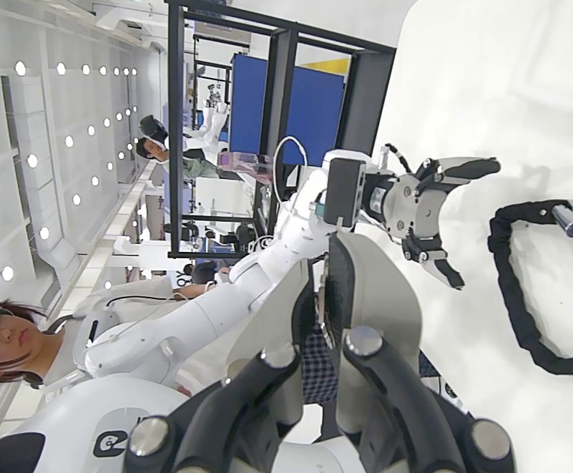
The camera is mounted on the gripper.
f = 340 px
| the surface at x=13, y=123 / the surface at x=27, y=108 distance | 0.24 meters |
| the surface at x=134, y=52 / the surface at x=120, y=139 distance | 1.49 meters |
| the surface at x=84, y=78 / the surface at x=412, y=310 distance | 6.79 meters |
